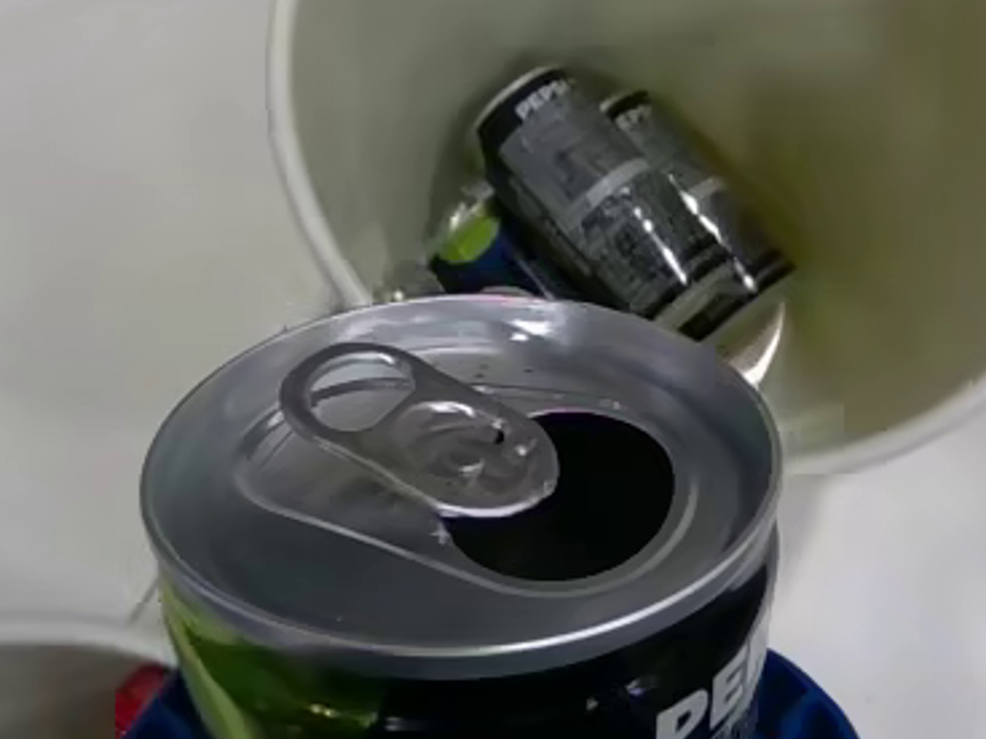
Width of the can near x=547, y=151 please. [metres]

roughly 0.051 m

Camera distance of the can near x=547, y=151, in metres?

roughly 0.393 m

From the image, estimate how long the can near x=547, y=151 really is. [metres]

roughly 0.118 m

